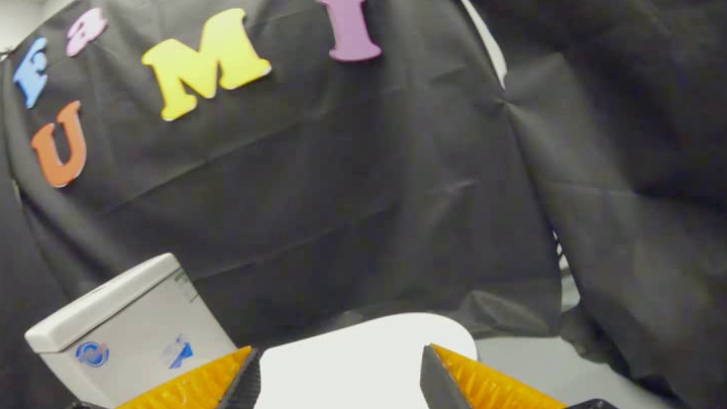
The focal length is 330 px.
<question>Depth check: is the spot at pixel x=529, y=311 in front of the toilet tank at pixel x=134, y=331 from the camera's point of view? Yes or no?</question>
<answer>no</answer>
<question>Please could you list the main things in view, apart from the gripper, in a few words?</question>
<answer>White toilet, colourful letters, black sheeting</answer>
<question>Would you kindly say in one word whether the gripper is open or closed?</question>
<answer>Open</answer>
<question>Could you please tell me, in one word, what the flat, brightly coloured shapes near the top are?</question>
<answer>Letters</answer>
